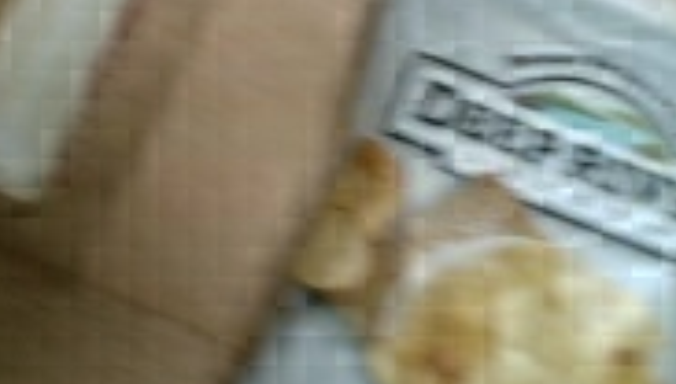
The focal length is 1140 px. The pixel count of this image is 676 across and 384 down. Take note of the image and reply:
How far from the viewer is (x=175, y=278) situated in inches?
13.69

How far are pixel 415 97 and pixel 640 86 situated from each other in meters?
0.062

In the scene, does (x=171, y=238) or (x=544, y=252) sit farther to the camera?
(x=171, y=238)

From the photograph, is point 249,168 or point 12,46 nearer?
point 12,46

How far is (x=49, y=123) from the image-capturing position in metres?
0.316

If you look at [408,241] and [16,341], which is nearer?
[408,241]

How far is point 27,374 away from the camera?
1.137 ft

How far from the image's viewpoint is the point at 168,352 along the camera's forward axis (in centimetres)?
34.7

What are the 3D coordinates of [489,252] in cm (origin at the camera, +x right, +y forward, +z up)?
(4.0, 31.2, -1.6)

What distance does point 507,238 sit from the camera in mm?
312

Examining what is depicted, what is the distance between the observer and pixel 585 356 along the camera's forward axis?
308 millimetres

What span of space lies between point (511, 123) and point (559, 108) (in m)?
0.014

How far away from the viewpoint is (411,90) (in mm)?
321

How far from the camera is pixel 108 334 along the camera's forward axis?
0.347 meters

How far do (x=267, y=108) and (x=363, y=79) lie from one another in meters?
0.033

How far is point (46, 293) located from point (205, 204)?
5.6 cm

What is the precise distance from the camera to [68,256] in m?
0.348

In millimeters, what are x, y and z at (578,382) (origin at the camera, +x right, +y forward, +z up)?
(62, 307, -49)

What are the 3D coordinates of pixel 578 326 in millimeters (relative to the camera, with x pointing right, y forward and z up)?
(63, 308, -35)

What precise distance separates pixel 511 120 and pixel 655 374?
77mm
